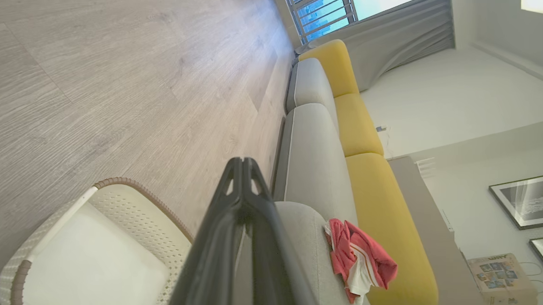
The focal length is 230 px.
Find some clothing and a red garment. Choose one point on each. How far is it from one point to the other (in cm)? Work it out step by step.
Clothing: at (366, 266), depth ≈ 58.7 cm
Red garment: at (348, 235), depth ≈ 64.2 cm
Gap in the image plane ≈ 6.3 cm
Depth gap = 64.2 − 58.7 = 5.5 cm
Straight-line distance = √(gap in the image plane² + depth gap²) = √(6.3² + 5.5²) = 8.4 cm
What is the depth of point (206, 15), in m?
1.201
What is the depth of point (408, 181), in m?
1.899
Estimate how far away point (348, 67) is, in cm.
278.0
